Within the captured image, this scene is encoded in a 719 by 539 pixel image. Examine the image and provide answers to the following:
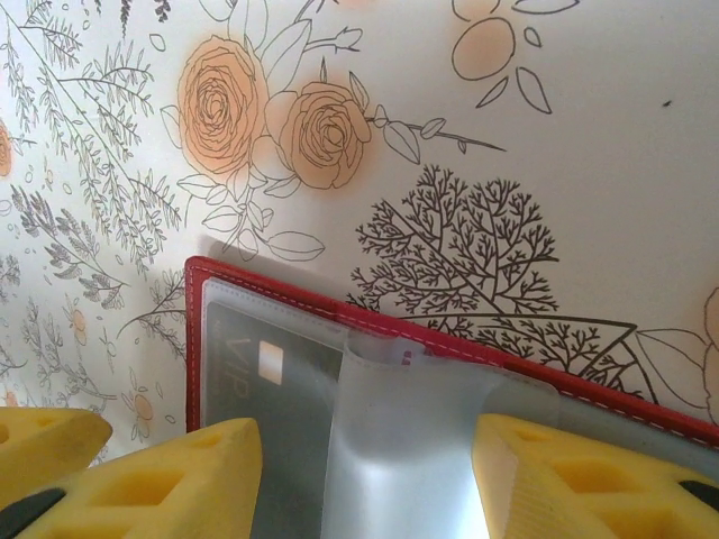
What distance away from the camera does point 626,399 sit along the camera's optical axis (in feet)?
0.264

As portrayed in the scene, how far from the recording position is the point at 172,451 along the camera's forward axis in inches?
2.94

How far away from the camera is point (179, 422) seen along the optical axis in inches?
6.72

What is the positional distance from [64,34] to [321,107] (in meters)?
0.136

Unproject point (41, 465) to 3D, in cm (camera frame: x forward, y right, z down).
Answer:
(14.0, -10.4, 6.3)

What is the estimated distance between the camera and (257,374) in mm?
134

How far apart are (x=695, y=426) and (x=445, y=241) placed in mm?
56

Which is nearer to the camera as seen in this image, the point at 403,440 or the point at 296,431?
the point at 403,440

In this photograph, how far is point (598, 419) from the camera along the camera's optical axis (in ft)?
0.271

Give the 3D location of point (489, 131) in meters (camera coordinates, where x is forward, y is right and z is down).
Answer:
(0.087, 0.025, -0.027)

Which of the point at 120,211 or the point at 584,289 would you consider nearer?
the point at 584,289

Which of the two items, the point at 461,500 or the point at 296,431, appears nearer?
the point at 461,500

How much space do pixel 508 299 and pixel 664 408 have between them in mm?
33

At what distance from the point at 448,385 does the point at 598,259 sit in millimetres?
39

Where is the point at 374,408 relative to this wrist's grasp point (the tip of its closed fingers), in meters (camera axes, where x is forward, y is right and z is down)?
(0.006, 0.001, -0.004)

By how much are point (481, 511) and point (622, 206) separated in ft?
0.236

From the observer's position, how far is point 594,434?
0.083m

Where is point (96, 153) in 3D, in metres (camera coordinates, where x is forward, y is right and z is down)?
(0.173, -0.106, -0.046)

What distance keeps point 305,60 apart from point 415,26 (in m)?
0.031

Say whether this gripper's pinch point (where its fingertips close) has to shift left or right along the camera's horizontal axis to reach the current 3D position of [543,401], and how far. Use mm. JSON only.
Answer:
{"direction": "right", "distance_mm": 35}

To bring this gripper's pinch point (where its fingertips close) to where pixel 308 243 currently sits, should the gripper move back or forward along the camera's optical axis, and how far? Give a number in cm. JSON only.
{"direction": "forward", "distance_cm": 2.5}

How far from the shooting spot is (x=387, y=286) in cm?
10.7

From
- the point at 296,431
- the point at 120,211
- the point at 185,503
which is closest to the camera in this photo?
the point at 185,503

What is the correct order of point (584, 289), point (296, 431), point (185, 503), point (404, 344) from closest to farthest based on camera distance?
point (185, 503) → point (584, 289) → point (404, 344) → point (296, 431)

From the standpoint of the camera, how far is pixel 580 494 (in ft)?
0.199

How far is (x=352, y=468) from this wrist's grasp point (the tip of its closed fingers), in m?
0.017

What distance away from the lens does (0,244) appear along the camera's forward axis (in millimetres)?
247
